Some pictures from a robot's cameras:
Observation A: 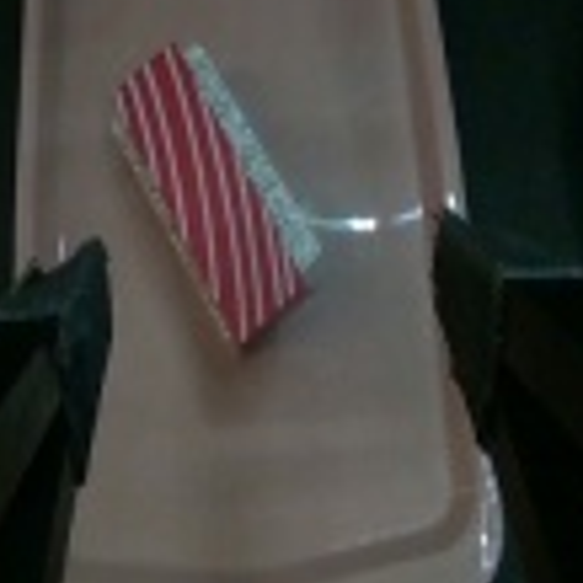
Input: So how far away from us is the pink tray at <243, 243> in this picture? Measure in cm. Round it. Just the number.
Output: 25
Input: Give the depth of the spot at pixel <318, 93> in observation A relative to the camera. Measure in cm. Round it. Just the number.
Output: 29
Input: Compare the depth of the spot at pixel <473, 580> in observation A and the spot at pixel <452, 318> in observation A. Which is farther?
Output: spot at pixel <473, 580> in observation A
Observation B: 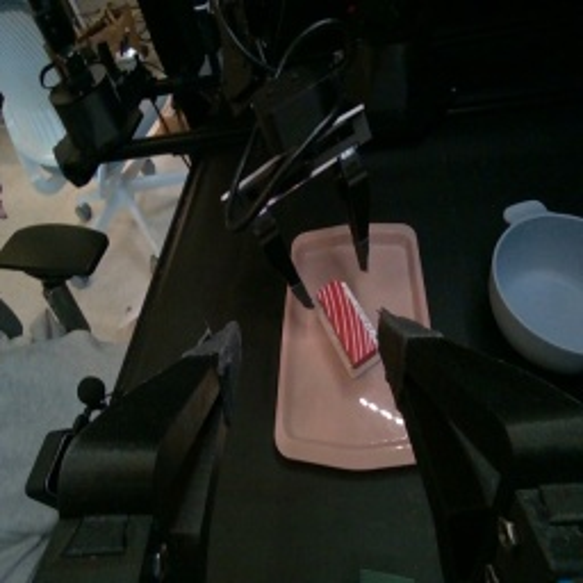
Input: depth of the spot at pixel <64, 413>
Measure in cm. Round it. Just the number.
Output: 51
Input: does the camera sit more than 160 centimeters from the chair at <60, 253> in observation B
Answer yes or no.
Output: no
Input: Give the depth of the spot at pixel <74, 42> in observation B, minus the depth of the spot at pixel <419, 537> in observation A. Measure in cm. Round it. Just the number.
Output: 33
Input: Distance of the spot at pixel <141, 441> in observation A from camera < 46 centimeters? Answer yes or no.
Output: yes
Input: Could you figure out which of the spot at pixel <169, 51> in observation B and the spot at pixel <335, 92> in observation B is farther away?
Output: spot at pixel <169, 51> in observation B
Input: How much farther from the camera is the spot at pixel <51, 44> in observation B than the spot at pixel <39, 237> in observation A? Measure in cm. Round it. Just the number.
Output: 29
